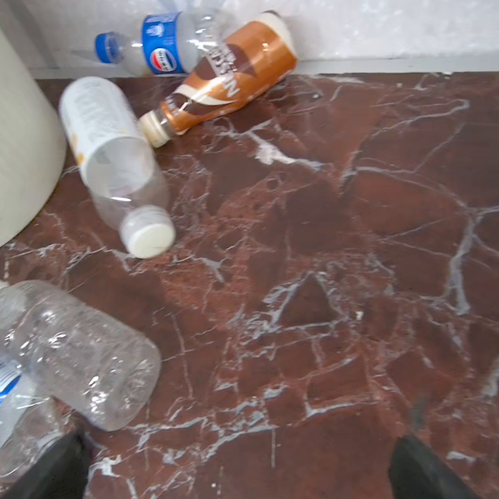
Of the two, the labelled bottle @ column 90, row 360 and the white-labelled bottle @ column 119, row 169, which one is farther back?
white-labelled bottle
Planning a pinch grasp on the white-labelled bottle @ column 119, row 169: how wide is it? Use inches. Just the number.
2.6
I need the actual distance from the white-labelled bottle @ column 119, row 169 to the labelled bottle @ column 90, row 360, not the on-screen one. Use inches. Just the number.
5.7
